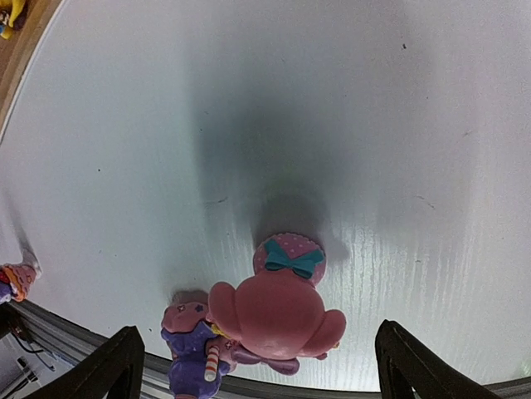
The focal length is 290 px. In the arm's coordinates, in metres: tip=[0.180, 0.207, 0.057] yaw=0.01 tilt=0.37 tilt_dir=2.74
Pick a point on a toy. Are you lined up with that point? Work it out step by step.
Toy: at (275, 315)
Spot straight below the gripper: (264, 332)
Gap right in the image ≈ 0.003 m
Gap up in the image ≈ 0.006 m
Image right, in the arm's axes = (cos(yaw), sin(yaw)) = (cos(0.01), sin(0.01)) = (1.000, 0.010)
Image up, in the arm's axes = (-sin(yaw), cos(yaw)) = (-0.010, 1.000)
Move = gap right * image right + gap up * image up = 0.003 * (1.000, 0.010) + 0.006 * (-0.010, 1.000) = (0.003, 0.006) m
New position = tip + move = (0.180, 0.207) + (0.003, 0.006) = (0.183, 0.213) m
Distance to move = sqrt(0.003^2 + 0.006^2) = 0.007 m
Lined up (within 0.02 m)? 0.007 < 0.02, so yes
